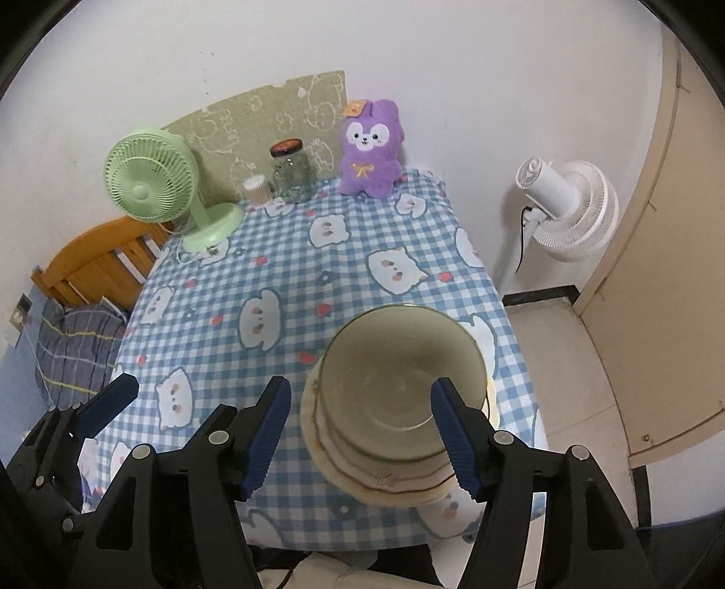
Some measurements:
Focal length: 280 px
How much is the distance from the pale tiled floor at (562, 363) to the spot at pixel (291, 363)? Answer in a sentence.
Taking depth into account, the pale tiled floor at (562, 363) and the spot at pixel (291, 363) are 122.6 centimeters apart.
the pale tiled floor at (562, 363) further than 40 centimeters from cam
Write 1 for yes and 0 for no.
1
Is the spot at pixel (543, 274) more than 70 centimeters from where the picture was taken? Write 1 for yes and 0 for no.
1
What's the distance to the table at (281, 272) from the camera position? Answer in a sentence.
The z-distance from the camera to the table at (281, 272) is 47.3 centimeters.
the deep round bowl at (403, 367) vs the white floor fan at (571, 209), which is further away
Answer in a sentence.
In this photo, of the deep round bowl at (403, 367) and the white floor fan at (571, 209), the more distant one is the white floor fan.
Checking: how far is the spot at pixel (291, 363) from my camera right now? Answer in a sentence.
The spot at pixel (291, 363) has a depth from the camera of 36.8 centimeters.
